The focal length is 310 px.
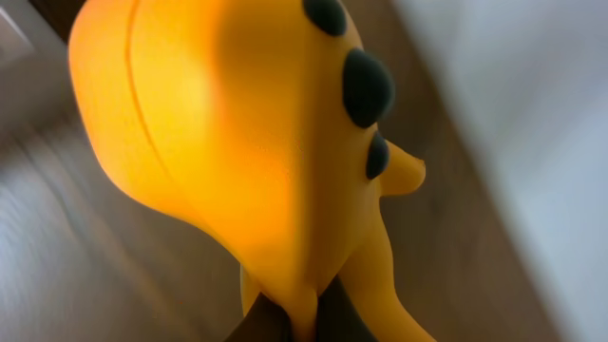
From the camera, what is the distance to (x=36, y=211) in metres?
0.219

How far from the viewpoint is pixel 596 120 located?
0.237 meters

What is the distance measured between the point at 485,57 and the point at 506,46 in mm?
22

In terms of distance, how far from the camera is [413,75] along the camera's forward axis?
0.323 metres

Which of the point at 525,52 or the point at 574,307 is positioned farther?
the point at 574,307

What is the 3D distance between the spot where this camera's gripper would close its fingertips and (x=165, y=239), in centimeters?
19.3

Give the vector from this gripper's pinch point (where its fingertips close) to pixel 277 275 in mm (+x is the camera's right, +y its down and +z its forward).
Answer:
(-5, -12, -27)

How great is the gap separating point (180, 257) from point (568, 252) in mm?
420

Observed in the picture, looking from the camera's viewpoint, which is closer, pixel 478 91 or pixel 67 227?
pixel 67 227

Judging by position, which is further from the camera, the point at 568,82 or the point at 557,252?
the point at 557,252

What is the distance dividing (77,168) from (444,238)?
368 mm

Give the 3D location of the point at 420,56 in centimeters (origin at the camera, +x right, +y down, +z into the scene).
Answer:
(12.5, -11.9, 32.3)

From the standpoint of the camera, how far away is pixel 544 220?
0.347 meters

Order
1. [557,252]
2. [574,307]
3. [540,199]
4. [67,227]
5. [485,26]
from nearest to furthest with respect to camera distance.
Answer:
1. [67,227]
2. [485,26]
3. [540,199]
4. [557,252]
5. [574,307]

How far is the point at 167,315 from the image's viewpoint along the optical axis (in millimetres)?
257

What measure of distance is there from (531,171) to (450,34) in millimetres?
165

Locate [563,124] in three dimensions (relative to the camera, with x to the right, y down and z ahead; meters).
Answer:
(0.222, -0.038, 0.258)

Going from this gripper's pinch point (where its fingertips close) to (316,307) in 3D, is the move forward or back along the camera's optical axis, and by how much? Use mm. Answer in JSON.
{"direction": "back", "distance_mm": 24}

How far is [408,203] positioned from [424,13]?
19.1cm

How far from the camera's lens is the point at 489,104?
30.2 cm

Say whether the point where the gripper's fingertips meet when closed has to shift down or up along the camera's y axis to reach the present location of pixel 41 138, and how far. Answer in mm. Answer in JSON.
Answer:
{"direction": "up", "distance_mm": 57}

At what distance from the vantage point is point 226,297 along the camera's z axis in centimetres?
27.4

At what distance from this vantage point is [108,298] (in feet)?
0.787

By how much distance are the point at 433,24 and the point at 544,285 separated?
0.395 metres

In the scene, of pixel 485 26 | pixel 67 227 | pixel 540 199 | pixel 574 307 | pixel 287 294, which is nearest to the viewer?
pixel 287 294

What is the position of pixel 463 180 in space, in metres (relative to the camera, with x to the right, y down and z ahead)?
(0.190, 0.013, 0.361)

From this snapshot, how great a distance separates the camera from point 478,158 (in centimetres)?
36.2
